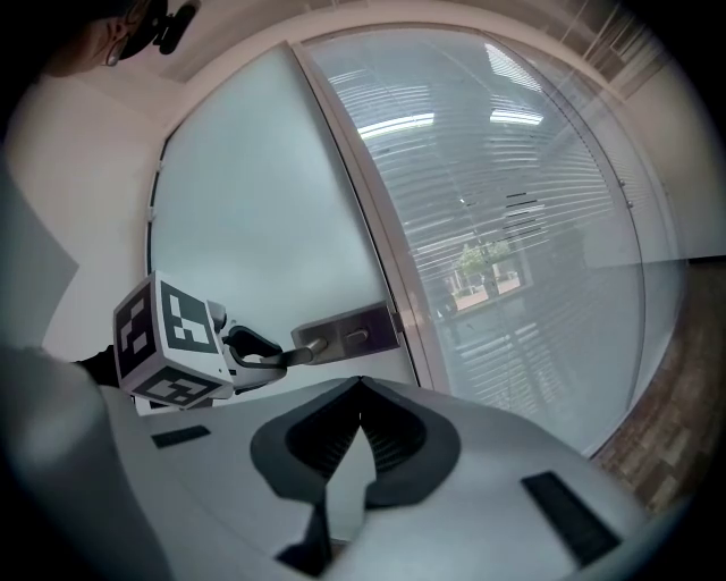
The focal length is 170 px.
<question>If you stretched a string from the point at <297, 325> straight to the handle plate at pixel <347, 330>, how long would it be in centimeters? Answer in a sentence.</question>
<answer>The straight-line distance between the point at <297, 325> and the handle plate at pixel <347, 330> is 14.8 cm.</answer>
<question>For this image, determine the depth of the handle plate at pixel <347, 330>. In centimeters, please. Answer in a sentence.</question>
<answer>The range from the camera to the handle plate at pixel <347, 330> is 24.7 cm.</answer>
<question>what depth is the point at <501, 173> at
In centimeters, please. Answer in a sentence.</question>
<answer>The picture puts the point at <501, 173> at a depth of 28.0 cm.</answer>
<question>Say which is nearer to the lens: the point at <297, 325> or the point at <207, 329>. Answer in a sentence.</question>
<answer>Of the point at <297, 325> and the point at <207, 329>, nearest the camera position is the point at <207, 329>.</answer>
<question>When you look at this photo, can you tell me which of the two, the point at <273, 344> or the point at <214, 195>, is positioned farther away from the camera that took it? Answer in a sentence.</question>
<answer>Of the two, the point at <273, 344> and the point at <214, 195>, the farther is the point at <214, 195>.</answer>
<question>what depth is the point at <211, 263> at
In centimeters, please. Answer in a sentence.</question>
<answer>The point at <211, 263> is at a depth of 37.0 cm.</answer>
